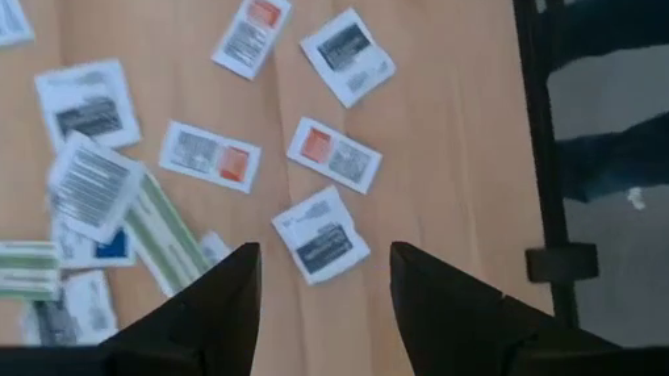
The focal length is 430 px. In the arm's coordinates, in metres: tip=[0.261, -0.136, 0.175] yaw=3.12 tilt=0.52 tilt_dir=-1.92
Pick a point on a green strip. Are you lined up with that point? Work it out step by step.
Green strip: at (157, 195)
Going straight down, the gripper lands at: (257, 257)
Error right in the image ≈ -0.066 m
Error up in the image ≈ 0.040 m
Image right, in the arm's axes = (cos(yaw), sin(yaw)) = (cos(3.12), sin(3.12)) = (-1.000, 0.022)
Image up, in the arm's axes = (-sin(yaw), cos(yaw)) = (-0.022, -1.000)
Move = error right · image right + error up · image up = -0.066 · (-1.000, 0.022) + 0.040 · (-0.022, -1.000) = (0.065, -0.041) m
Target = tip + move = (0.261, -0.136) + (0.065, -0.041) = (0.326, -0.177) m
Length of the move = √(0.065² + (-0.041)²) = 0.077 m
Lined up (within 0.02 m)? 0.077 ≥ 0.02, so no
